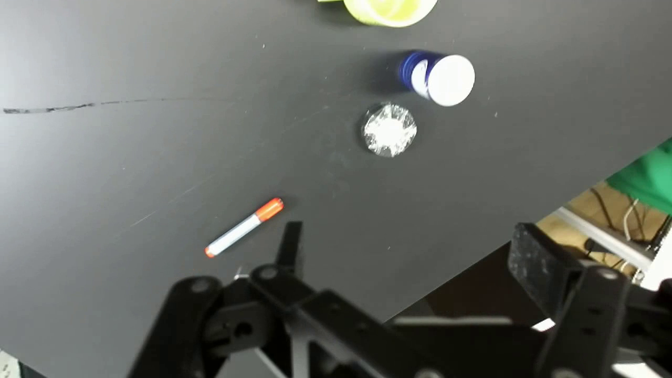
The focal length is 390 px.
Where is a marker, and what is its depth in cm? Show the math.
Location: (274, 206)
Edges: (206, 254), (282, 201)
Size in the image = √((282 − 206)² + (254 − 201)²) = 93 px
Physical size ≈ 13.6 cm
Depth = focal length × physical size ÷ size in the image = 390 × 13.6 ÷ 93 = 57.0 cm
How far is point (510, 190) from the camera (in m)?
0.627
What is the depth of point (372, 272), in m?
0.638
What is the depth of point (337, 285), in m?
0.635
